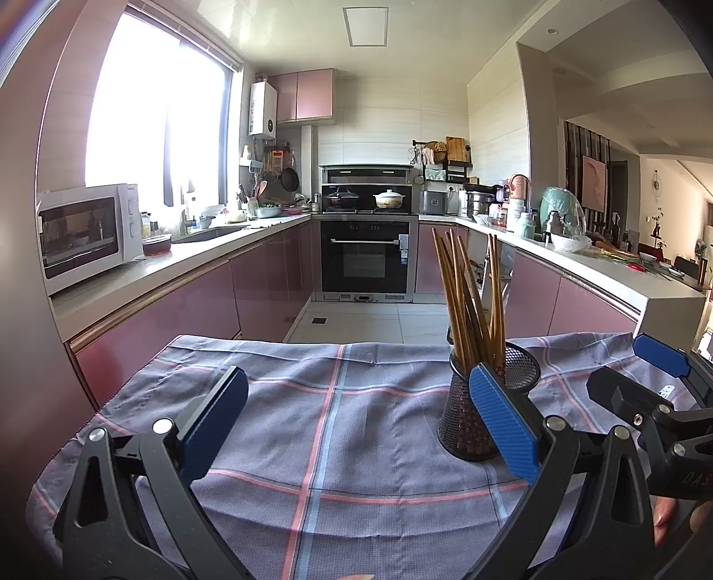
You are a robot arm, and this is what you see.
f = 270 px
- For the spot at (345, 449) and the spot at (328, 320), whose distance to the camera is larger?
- The spot at (328, 320)
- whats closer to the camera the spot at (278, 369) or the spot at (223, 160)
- The spot at (278, 369)
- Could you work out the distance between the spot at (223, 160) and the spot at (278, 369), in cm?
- 221cm
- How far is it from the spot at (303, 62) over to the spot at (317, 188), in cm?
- 134cm
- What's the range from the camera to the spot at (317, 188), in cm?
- 267cm
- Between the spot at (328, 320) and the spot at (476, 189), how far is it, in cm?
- 155cm
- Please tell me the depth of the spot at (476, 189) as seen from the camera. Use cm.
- 189cm
